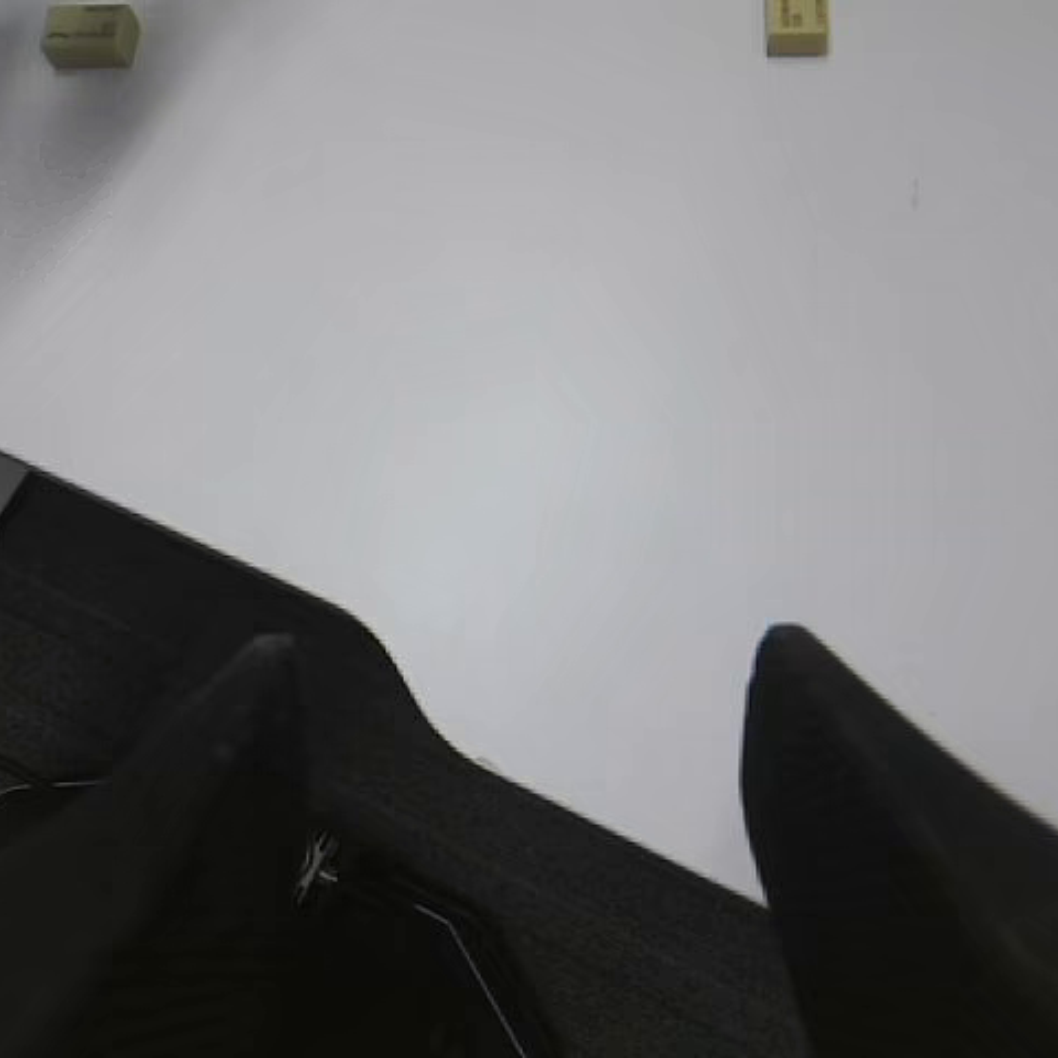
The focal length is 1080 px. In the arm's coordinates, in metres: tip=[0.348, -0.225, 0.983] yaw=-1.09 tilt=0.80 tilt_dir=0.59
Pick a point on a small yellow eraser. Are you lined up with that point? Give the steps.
Small yellow eraser: pixel (792, 38)
Spot straight below the gripper: (600, 829)
Gap right in the image ≈ 0.079 m
Gap up in the image ≈ 0.270 m
Image right, in the arm's axes = (cos(yaw), sin(yaw)) = (cos(-1.09), sin(-1.09)) = (0.462, -0.887)
Image up, in the arm's axes = (-sin(yaw), cos(yaw)) = (0.887, 0.462)
Move = gap right × image right + gap up × image up = 0.079 × (0.462, -0.887) + 0.270 × (0.887, 0.462) = (0.276, 0.055) m
Goal = tip + move = (0.348, -0.225) + (0.276, 0.055) = (0.624, -0.170) m
Length of the move = √(0.276² + 0.055²) = 0.281 m
Lined up (within 0.02 m)? 0.281 ≥ 0.02, so no
